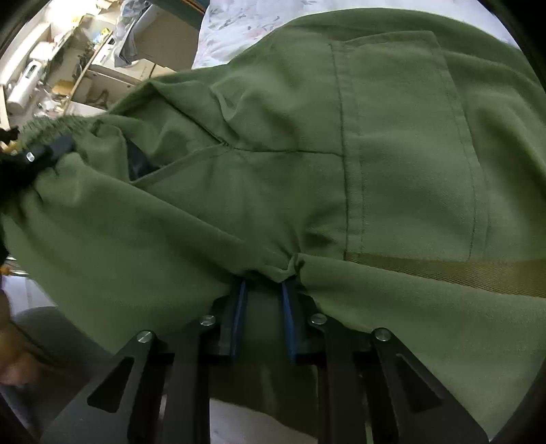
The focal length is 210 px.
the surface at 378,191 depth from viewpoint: 8.0 cm
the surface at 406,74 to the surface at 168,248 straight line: 16.8 cm
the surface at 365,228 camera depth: 8.3 cm
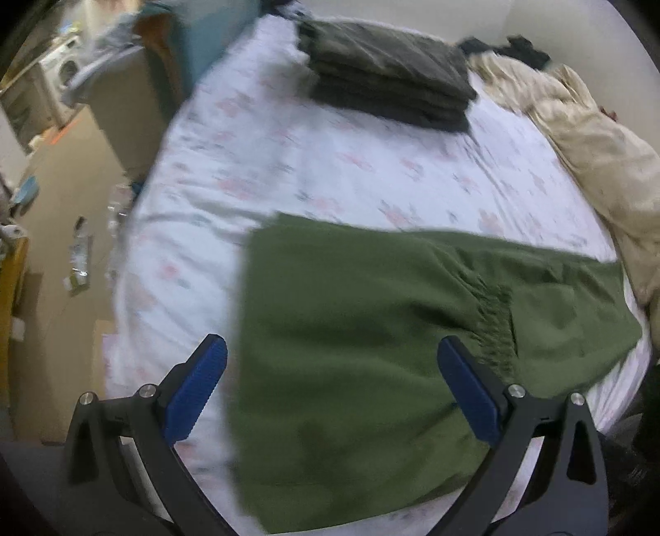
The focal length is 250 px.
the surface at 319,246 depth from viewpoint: 20.6 cm
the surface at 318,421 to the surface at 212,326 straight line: 11.4 cm
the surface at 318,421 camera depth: 15.1 cm
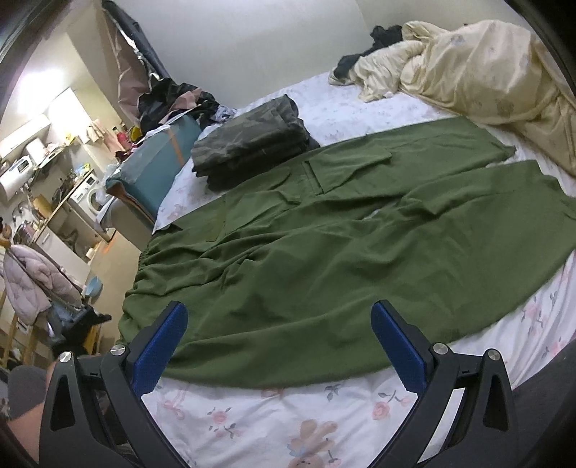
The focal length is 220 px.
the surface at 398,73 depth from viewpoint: 56.9 cm
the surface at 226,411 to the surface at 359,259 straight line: 26.2 cm
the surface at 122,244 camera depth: 189.5 cm
